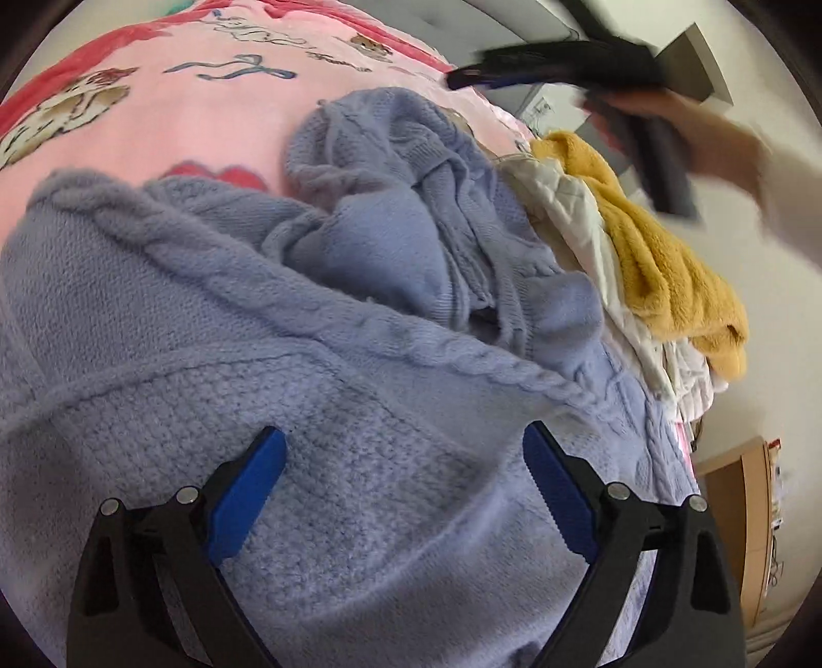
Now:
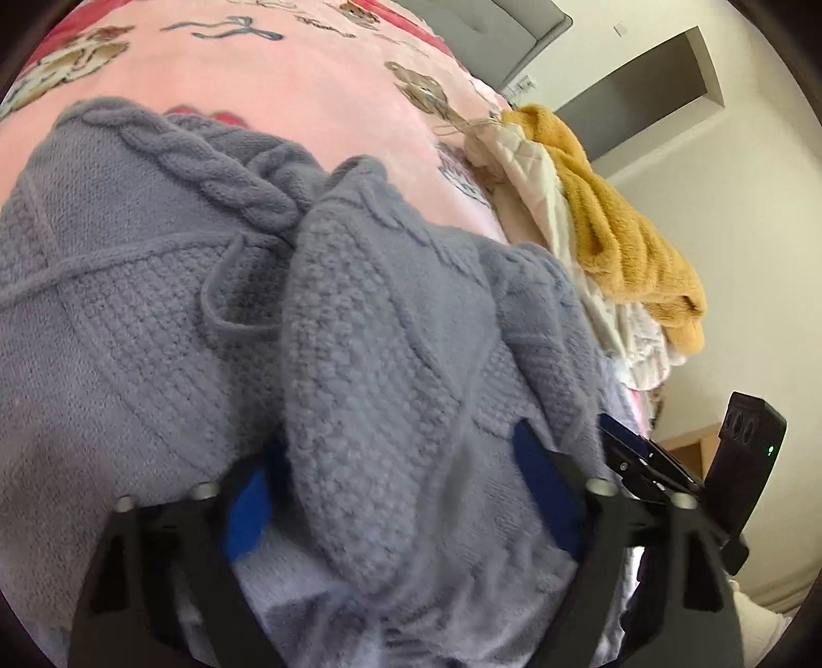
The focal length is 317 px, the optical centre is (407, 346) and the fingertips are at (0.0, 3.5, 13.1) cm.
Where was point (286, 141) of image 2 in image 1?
[309, 208]
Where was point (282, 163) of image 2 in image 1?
[307, 233]
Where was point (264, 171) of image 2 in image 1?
[287, 245]
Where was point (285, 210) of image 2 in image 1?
[318, 307]
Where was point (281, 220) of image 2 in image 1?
[314, 320]
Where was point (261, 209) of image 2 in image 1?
[286, 309]
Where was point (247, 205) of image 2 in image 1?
[267, 305]
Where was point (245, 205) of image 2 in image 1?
[265, 306]
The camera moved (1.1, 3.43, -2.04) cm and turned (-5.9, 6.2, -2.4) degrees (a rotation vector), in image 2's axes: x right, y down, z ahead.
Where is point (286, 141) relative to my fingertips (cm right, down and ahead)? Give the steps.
Match in image 1: (309, 208)
Lens distortion: too large to triangulate
Depth ≈ 14.5 cm
Right of the camera ≈ -7.0 cm
Down from the camera ≈ -11.9 cm
Offset = (right, down, depth) − fingertips = (-7.0, -11.9, 14.5) − (0.0, 3.5, 13.1) = (-7.0, -15.4, 1.4) cm
Would closing now pinch that exact spot? no
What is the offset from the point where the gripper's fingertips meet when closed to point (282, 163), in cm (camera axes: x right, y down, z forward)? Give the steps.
Match in image 1: (307, 233)
Lens distortion: too large to triangulate
Depth ≈ 14.0 cm
Right of the camera ≈ -6.7 cm
Down from the camera ≈ -9.9 cm
Offset = (right, down, depth) − fingertips = (-6.7, -9.9, 14.0) − (0.0, 3.5, 13.1) = (-6.7, -13.4, 0.9) cm
Would closing now pinch that exact spot? no
